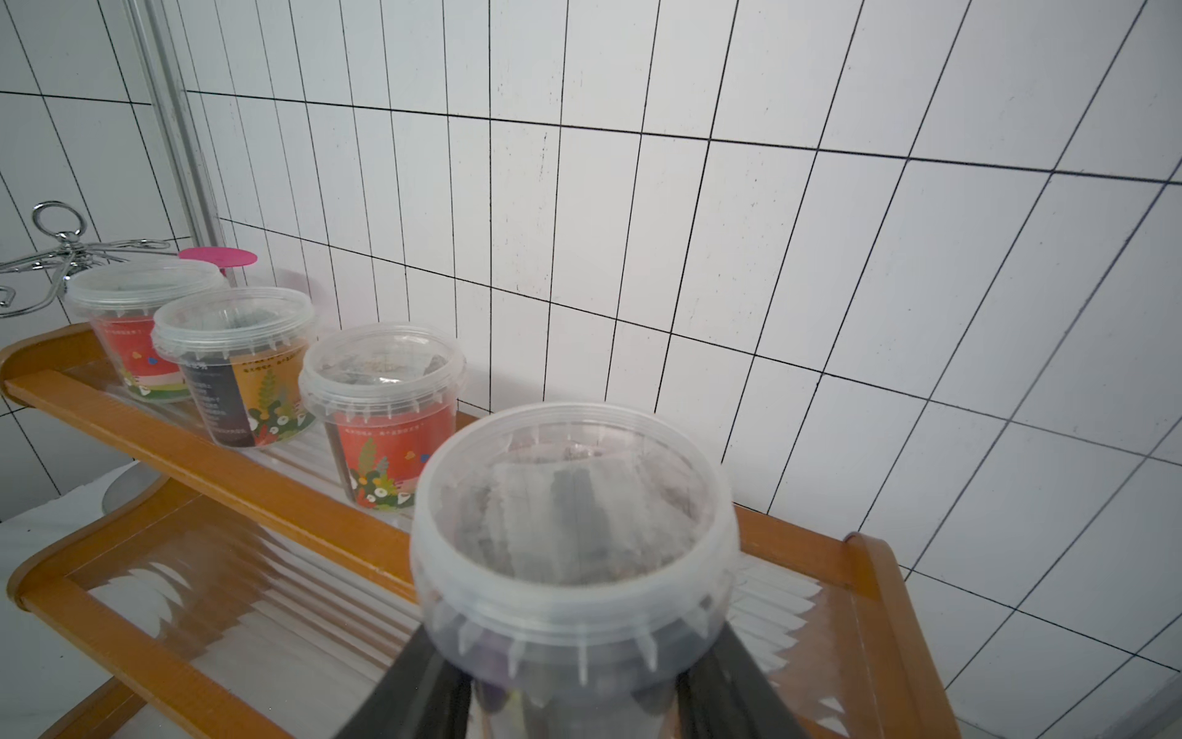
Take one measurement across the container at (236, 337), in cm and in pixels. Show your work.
Real size ≈ 8.3 cm
Edge pixels: (233, 289), (233, 446)
Size in the image = 446 - 289 = 157 px
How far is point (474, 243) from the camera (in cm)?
46.8
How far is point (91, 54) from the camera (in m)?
0.519
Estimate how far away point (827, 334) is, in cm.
35.1
